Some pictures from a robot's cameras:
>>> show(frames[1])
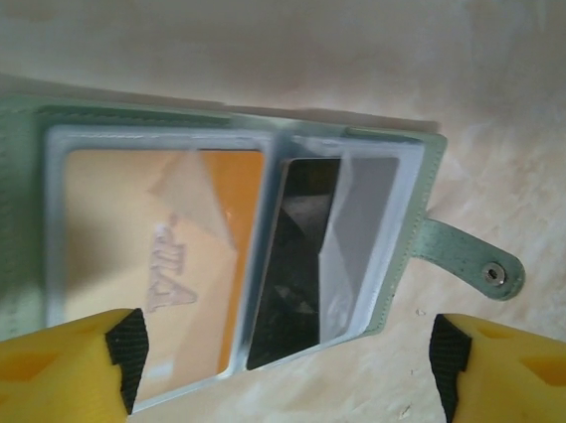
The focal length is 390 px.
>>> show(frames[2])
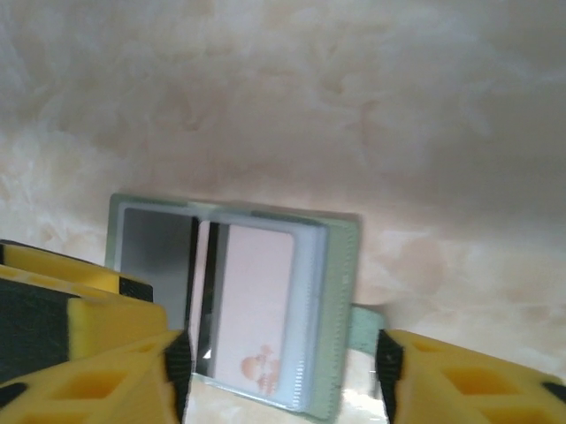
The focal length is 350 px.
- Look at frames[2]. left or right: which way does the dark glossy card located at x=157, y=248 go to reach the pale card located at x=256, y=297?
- right
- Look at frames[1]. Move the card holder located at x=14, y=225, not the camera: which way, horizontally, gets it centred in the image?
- right
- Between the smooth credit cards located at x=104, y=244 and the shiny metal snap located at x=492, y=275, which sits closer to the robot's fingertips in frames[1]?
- the smooth credit cards
